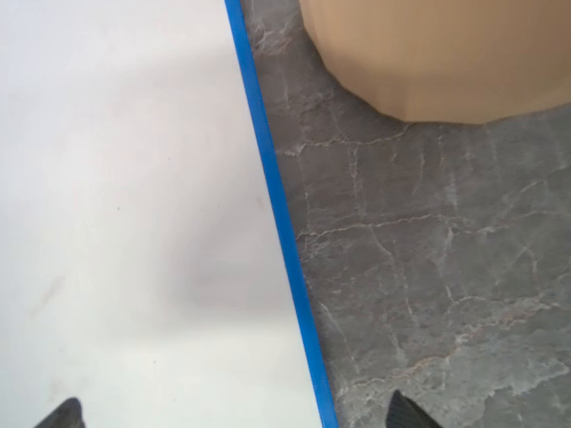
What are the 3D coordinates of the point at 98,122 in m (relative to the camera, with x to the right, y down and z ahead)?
(-0.078, -0.036, 0.130)

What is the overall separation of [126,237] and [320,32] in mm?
98

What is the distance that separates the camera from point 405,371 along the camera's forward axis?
12.8 centimetres

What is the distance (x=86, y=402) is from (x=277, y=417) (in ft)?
0.25

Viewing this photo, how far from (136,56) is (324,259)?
109 millimetres

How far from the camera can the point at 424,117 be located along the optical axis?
0.12m

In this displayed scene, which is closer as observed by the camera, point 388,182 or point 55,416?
point 55,416

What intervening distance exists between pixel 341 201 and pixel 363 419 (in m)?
0.08

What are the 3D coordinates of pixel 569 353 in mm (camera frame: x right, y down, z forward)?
(98, 47, 133)

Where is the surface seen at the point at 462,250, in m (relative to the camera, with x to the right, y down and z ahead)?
(0.063, 0.013, 0.133)

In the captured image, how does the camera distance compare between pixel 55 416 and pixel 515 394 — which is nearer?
pixel 55 416

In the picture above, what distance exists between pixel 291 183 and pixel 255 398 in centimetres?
7.8

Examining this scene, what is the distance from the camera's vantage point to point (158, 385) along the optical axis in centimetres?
12.1

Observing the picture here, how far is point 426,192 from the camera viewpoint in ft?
0.44

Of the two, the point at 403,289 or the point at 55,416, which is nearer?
the point at 55,416

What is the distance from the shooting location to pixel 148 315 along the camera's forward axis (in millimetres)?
124

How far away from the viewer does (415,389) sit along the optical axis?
0.419 ft

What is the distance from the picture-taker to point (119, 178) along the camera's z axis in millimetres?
128

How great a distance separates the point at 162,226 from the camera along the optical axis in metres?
0.13

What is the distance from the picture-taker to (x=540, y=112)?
13.8 cm

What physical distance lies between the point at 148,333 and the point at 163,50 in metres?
0.11
